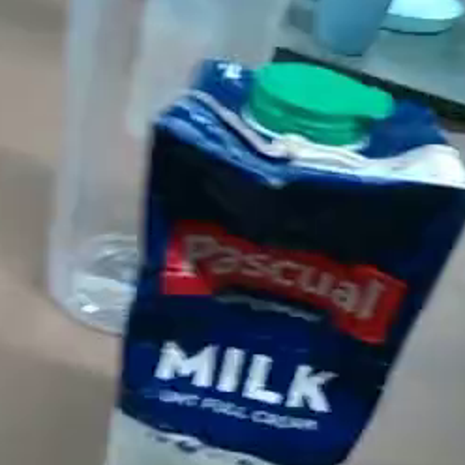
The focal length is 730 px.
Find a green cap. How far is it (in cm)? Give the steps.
Pixel: (308, 102)
Edge pixels: (249, 87), (378, 119)
Apparent size = √((378 − 249)² + (119 − 87)²) = 133 px
Real size ≈ 3.3 cm
Depth = focal length × real size / apparent size = 730 × 3.3 / 133 = 18.1 cm
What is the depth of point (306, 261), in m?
0.163
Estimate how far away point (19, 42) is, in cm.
62.1
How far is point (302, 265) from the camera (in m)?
0.163
